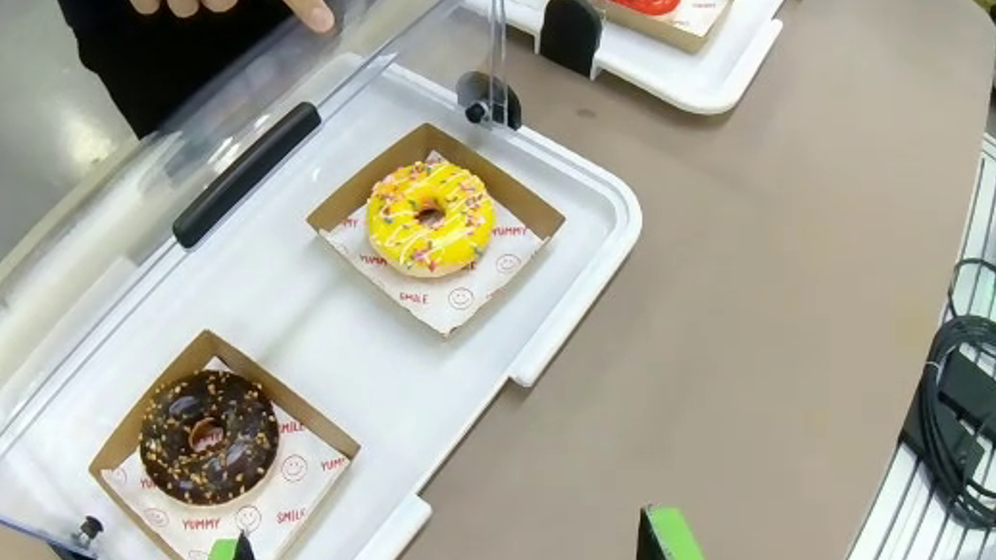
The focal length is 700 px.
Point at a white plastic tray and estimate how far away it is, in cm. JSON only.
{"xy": [262, 281], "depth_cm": 50.9}
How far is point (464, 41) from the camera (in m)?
0.471
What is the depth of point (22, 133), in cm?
182.8
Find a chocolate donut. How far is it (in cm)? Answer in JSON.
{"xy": [210, 422], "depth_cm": 43.1}
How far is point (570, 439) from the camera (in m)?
0.453
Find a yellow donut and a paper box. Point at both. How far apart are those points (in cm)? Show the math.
Yellow donut: at (433, 208), depth ≈ 51.8 cm
Paper box: at (450, 301), depth ≈ 49.6 cm
Gap across the image ≈ 7.1 cm
Depth gap = 51.8 − 49.6 = 2.2 cm
Total distance = √(gap across the image² + depth gap²) = √(7.1² + 2.2²) = 7.4 cm
